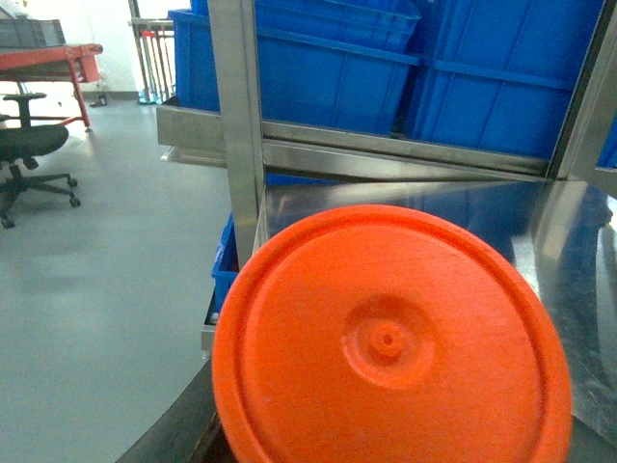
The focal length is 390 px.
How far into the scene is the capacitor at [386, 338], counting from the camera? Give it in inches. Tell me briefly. Measured from the camera, the capacitor at [386, 338] is 2.7in away.
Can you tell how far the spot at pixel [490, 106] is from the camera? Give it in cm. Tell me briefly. The estimated depth of the spot at pixel [490, 106] from the camera is 74.5cm.
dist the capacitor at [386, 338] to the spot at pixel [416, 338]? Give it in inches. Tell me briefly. distance from the capacitor at [386, 338] to the spot at pixel [416, 338] is roughly 0.2in
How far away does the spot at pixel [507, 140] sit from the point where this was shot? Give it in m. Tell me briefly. The distance from the camera to the spot at pixel [507, 140] is 0.783m.
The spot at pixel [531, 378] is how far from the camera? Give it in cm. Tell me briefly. The z-distance from the camera to the spot at pixel [531, 378] is 6.4cm.
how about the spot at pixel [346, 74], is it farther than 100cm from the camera No
